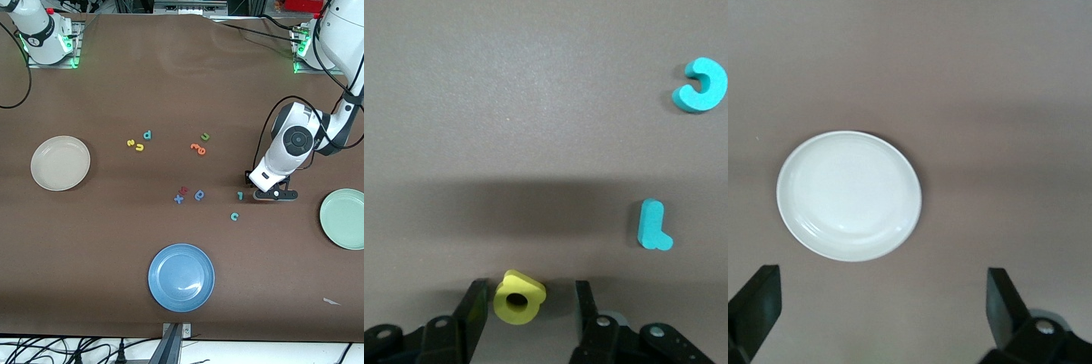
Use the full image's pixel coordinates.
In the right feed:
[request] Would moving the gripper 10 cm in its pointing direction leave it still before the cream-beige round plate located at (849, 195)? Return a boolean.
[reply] true
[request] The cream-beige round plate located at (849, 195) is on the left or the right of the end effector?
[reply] left
